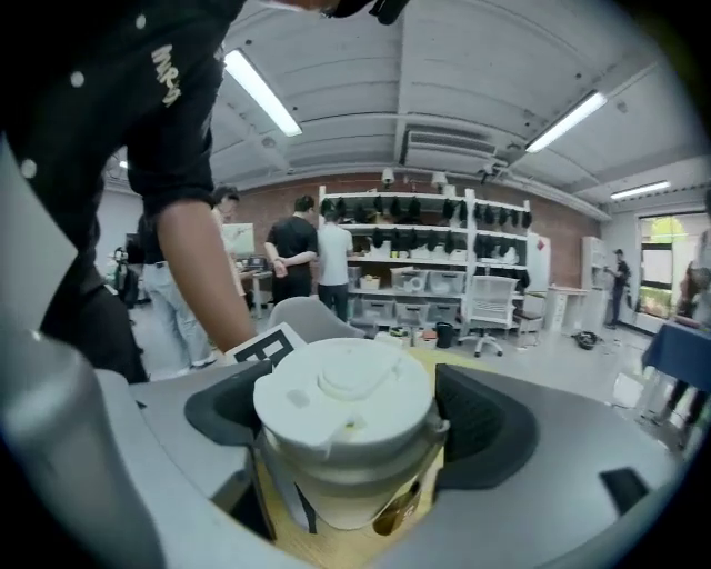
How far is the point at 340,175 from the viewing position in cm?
277.4

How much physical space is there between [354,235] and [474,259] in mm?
1740

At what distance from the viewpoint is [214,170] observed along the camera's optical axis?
2640 mm

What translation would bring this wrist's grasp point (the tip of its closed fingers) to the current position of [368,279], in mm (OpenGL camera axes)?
(203, 94, -2111)

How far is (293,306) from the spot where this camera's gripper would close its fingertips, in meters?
0.718

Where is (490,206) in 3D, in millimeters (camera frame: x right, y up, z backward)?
(1867, 1042, -1813)

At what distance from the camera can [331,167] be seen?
268.7 cm

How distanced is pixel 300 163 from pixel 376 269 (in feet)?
8.606

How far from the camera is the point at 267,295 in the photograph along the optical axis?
11.094 feet

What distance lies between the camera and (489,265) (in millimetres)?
1913

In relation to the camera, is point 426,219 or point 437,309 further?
point 426,219

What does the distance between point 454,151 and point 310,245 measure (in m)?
2.381

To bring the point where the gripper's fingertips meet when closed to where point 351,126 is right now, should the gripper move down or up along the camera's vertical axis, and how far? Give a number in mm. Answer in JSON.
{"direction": "up", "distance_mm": 2305}

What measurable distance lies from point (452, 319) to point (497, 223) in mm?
1488

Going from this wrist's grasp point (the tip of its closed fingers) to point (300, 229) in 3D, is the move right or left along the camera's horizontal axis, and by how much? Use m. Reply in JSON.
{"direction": "left", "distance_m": 0.523}

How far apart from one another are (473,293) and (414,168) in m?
2.191

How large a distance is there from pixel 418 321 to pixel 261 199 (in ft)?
12.242

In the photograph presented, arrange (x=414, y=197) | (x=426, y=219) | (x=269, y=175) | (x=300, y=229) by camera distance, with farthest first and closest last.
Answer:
(x=269, y=175) → (x=426, y=219) → (x=414, y=197) → (x=300, y=229)

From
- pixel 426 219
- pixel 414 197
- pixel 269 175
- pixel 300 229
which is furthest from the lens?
pixel 269 175

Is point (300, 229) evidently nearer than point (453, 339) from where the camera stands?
Yes

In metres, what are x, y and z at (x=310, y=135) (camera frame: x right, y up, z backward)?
(-0.667, 2.300, -2.095)

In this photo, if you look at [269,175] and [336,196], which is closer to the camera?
[336,196]

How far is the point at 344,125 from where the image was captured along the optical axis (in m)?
1.895

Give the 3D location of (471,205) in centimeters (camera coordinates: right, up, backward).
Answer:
(156.8, 103.0, -185.9)

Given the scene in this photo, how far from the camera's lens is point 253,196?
313.1cm

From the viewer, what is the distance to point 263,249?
3217mm

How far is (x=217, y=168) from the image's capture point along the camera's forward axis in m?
2.582
